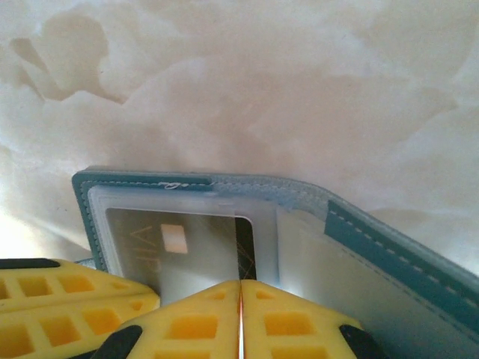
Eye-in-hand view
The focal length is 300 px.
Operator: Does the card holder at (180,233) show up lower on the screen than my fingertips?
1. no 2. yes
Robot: 1.
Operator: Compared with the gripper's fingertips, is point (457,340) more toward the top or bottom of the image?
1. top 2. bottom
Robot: 2.
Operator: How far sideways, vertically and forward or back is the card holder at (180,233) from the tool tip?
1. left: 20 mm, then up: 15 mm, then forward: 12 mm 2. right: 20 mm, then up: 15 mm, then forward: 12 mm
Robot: 1.
